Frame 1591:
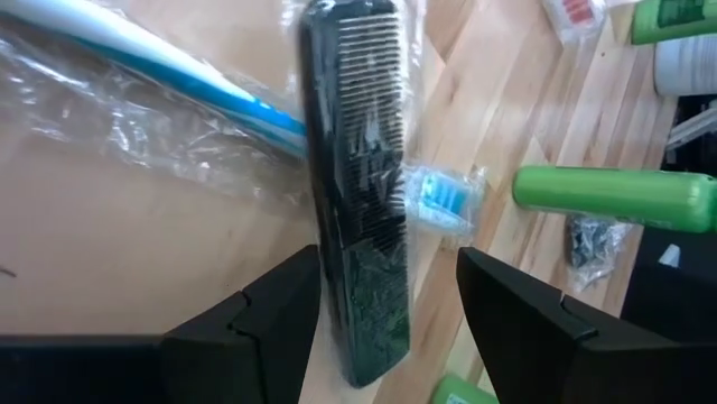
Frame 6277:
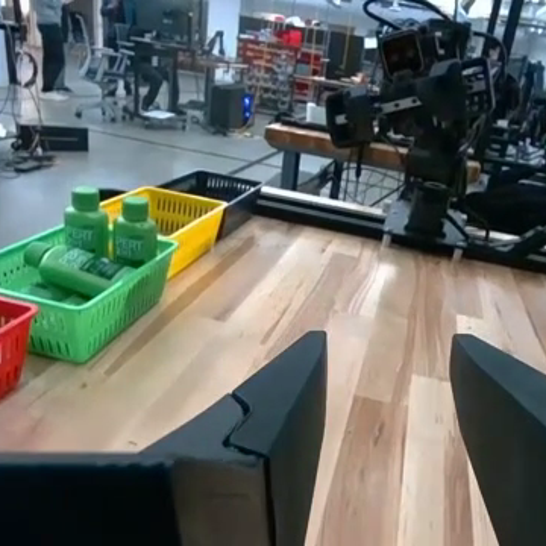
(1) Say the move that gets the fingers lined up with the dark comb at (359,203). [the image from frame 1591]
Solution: left by 1.1 cm and up by 2.4 cm
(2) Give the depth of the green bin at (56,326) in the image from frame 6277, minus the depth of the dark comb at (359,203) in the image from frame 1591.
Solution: 25.3 cm
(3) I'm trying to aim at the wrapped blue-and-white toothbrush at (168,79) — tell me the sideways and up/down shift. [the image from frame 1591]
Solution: left by 4.9 cm and up by 5.4 cm
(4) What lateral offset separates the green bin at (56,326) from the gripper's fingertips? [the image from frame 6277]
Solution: left by 21.7 cm
